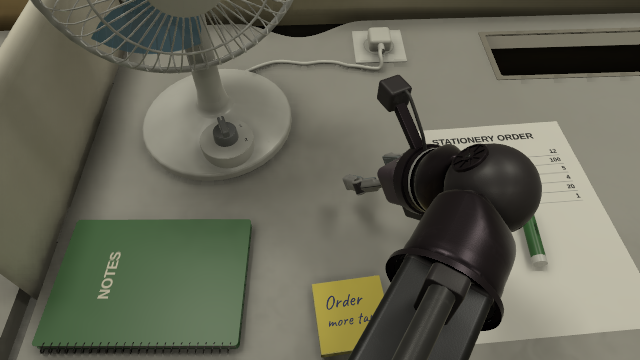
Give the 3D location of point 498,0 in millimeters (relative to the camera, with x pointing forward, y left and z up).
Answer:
(796, -317, 319)

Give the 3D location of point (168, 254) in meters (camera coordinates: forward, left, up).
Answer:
(0.513, 0.173, -0.085)

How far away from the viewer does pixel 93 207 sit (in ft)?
1.856

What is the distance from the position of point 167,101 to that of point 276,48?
210mm

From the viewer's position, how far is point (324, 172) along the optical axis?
0.595 m

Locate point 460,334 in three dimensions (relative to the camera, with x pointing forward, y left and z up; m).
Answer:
(0.264, -0.083, -0.091)

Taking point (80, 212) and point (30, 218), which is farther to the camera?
point (80, 212)

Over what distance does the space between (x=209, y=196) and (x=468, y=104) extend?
39.8 cm

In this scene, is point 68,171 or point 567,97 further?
point 567,97

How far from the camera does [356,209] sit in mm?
560

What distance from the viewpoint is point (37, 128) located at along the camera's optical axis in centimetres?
50.8

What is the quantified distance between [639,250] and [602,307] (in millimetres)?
97

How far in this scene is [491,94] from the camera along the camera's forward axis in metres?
0.681

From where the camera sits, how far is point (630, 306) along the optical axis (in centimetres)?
48.4

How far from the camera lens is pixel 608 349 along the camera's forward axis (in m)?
0.458

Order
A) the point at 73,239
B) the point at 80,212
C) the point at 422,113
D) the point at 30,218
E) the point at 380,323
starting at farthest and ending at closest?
1. the point at 422,113
2. the point at 80,212
3. the point at 73,239
4. the point at 30,218
5. the point at 380,323

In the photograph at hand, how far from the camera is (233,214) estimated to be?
55.8cm

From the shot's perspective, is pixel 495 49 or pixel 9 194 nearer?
pixel 9 194

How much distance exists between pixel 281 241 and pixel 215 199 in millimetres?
106

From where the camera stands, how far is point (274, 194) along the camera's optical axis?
0.575 metres

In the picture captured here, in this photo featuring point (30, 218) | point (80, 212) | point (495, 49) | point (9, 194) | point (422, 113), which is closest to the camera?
point (9, 194)

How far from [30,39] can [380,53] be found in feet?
1.531

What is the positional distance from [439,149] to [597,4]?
25.62 inches
